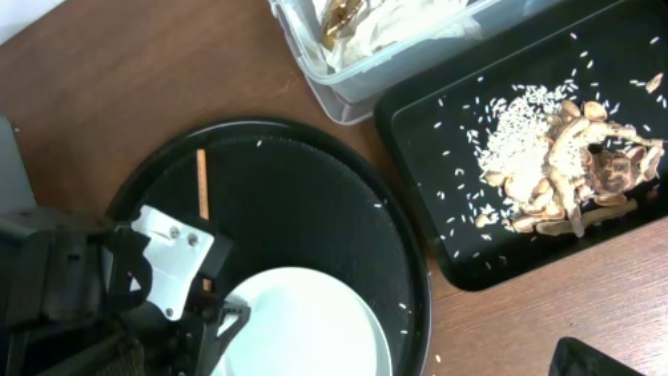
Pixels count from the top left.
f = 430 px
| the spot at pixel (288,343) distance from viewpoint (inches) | 16.4 |
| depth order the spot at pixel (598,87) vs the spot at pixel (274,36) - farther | spot at pixel (274,36) |
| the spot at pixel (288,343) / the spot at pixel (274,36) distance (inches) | 12.3 |
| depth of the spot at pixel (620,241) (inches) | 13.9 |
